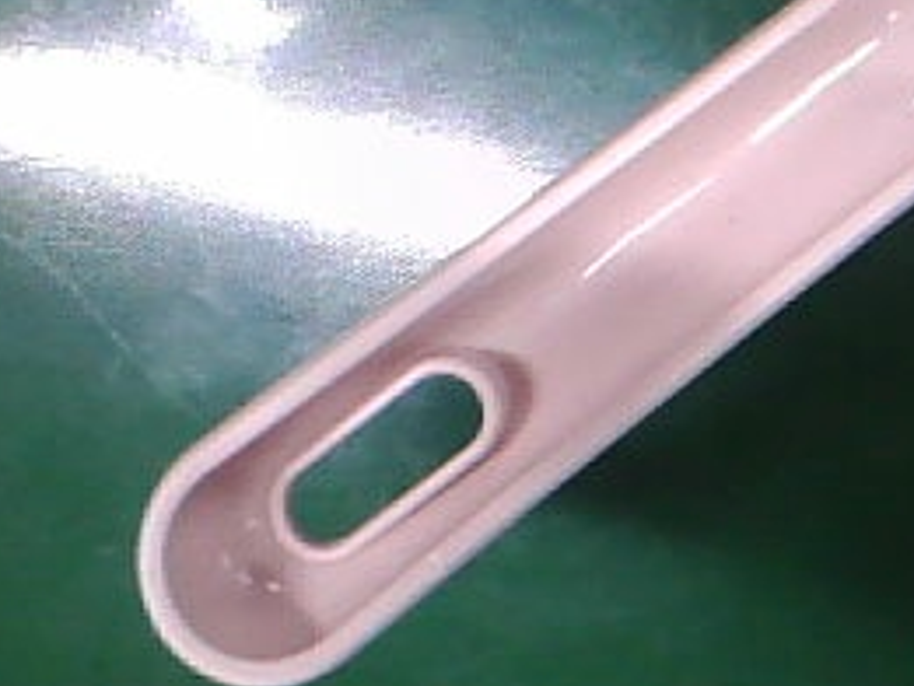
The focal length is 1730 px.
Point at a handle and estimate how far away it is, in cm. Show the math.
Position in the image: (593, 302)
Edge pixels: (495, 227), (642, 414)
Size in pixels = sqrt((642 - 495)^2 + (414 - 227)^2) = 238 px
Physical size ≈ 2.8 cm
Distance from the camera = focal length * physical size / size in pixels = 1730 * 2.8 / 238 = 20.4 cm
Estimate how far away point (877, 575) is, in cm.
28.0
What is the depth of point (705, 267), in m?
0.213
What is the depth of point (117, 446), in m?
0.306
